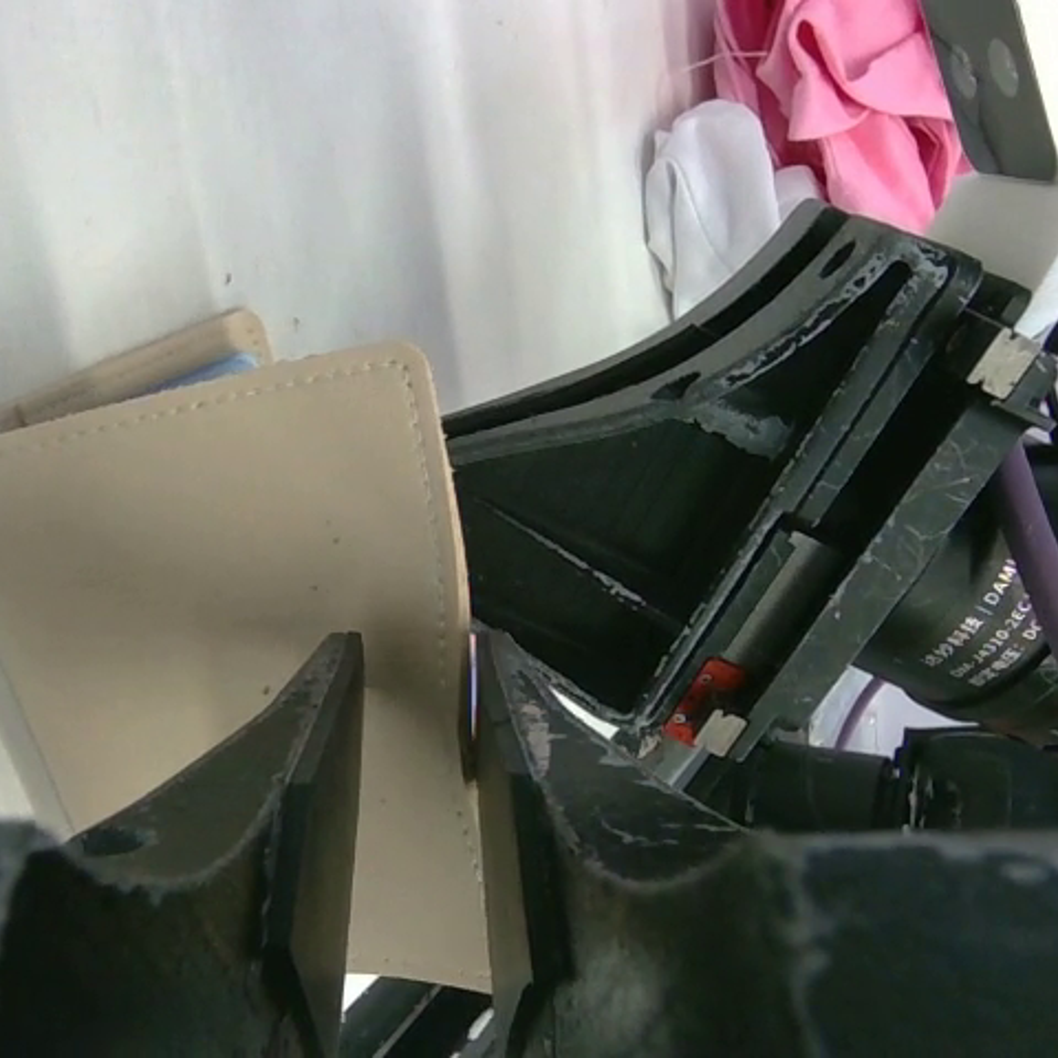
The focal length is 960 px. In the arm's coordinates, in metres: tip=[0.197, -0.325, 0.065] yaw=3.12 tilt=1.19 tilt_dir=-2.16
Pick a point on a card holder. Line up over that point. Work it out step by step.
Card holder: at (203, 523)
Going straight down, the gripper lands at: (174, 633)
Gap right in the picture: about -0.026 m (as if seen from straight overhead; perspective puts the point's pixel right of the landing spot)
Gap up in the picture: about 0.020 m
Picture right, in the arm's axes = (cos(yaw), sin(yaw)) = (cos(3.12), sin(3.12)) = (-1.000, 0.022)
Picture up, in the arm's axes = (-sin(yaw), cos(yaw)) = (-0.022, -1.000)
Move = gap right * picture right + gap up * picture up = -0.026 * (-1.000, 0.022) + 0.020 * (-0.022, -1.000) = (0.026, -0.021) m
Goal = tip + move = (0.197, -0.325) + (0.026, -0.021) = (0.223, -0.346) m
Distance to move = sqrt(0.026^2 + (-0.021)^2) = 0.033 m
Lined up before the move (within 0.02 m)? 0.033 >= 0.02, so no
